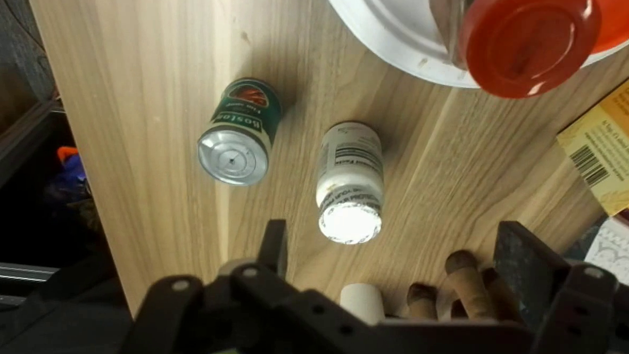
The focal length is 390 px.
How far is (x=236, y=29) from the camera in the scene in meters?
0.253

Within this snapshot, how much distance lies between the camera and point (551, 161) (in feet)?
0.987

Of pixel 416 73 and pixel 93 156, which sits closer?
pixel 416 73

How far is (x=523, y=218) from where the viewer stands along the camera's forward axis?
345 millimetres

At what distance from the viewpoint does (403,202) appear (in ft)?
1.130

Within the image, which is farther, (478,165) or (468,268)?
(468,268)

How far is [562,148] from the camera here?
27.2 centimetres

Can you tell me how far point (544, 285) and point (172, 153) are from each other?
287 mm

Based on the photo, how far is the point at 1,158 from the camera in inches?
51.57

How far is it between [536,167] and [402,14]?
0.169 metres

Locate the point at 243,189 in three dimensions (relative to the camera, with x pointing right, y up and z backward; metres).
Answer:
(-0.063, -0.011, -0.350)

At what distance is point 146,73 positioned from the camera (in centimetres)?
28.0

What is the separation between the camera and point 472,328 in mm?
94

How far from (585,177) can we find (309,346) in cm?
24.3

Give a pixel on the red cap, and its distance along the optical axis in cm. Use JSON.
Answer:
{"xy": [530, 42], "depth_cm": 13.6}

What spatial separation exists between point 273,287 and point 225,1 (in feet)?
0.649

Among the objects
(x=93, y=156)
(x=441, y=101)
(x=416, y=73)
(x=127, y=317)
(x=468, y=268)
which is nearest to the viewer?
(x=416, y=73)

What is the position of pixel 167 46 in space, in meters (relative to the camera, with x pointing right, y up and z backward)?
(-0.099, 0.088, -0.265)
